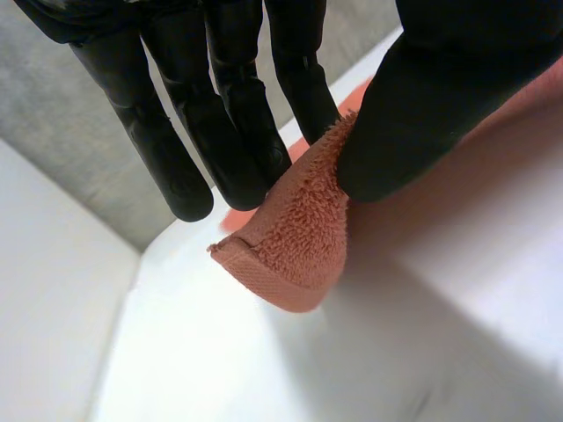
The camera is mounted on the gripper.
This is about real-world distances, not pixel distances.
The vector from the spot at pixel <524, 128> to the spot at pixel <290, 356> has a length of 8.6 inches.
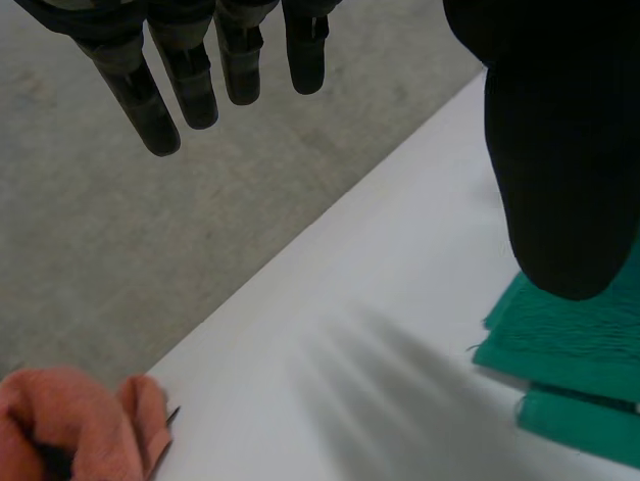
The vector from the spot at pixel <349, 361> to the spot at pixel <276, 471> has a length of 3.7 inches.
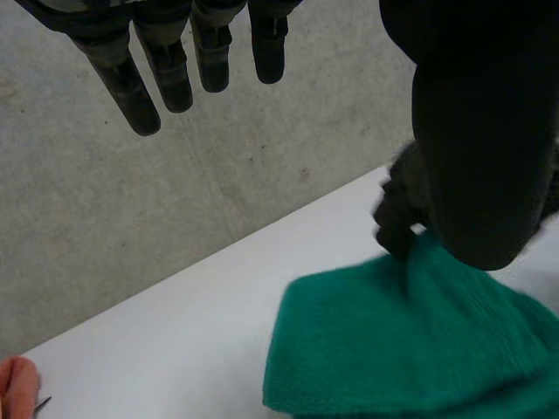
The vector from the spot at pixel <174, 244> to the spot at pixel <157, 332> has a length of 9.1 inches.
